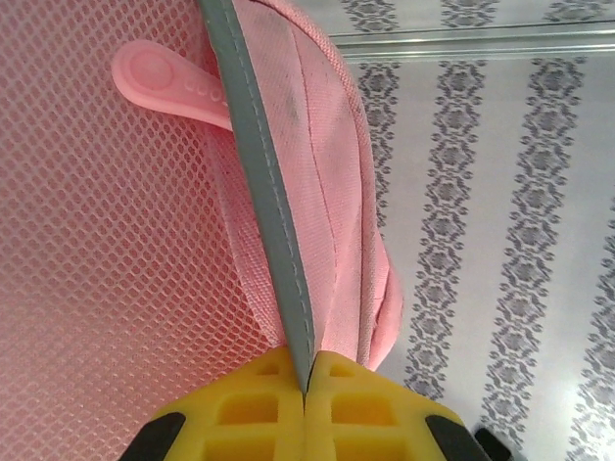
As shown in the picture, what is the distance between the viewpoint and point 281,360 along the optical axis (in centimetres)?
8.5

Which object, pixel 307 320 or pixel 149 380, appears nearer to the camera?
pixel 307 320

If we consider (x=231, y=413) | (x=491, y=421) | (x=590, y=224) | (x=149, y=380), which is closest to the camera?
(x=231, y=413)

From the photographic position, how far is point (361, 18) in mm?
580

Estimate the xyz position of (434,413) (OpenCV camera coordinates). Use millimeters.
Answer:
(21, 31, 64)

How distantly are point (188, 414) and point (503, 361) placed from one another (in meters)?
0.713

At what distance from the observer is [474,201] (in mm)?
641

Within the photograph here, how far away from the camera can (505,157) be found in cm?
61.9

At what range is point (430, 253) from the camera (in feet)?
2.212

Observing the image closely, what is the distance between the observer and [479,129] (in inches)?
24.70

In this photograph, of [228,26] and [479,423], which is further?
[479,423]

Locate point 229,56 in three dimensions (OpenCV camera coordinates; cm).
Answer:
(-1.6, -3.7, 8.1)

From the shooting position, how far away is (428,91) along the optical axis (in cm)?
64.7

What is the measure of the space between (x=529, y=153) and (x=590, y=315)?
27.2 cm

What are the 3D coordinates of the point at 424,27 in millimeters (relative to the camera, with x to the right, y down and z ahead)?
(183, -317, 602)

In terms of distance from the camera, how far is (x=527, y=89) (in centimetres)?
59.8

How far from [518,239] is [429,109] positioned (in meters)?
0.259

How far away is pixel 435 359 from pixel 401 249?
8.19 inches

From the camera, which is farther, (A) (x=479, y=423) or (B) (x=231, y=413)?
(A) (x=479, y=423)

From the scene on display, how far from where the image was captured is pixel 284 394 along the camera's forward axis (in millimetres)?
70

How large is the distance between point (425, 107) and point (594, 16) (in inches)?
9.57

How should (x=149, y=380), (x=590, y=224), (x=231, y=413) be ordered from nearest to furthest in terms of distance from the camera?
(x=231, y=413) < (x=149, y=380) < (x=590, y=224)

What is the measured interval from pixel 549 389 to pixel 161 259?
729 millimetres
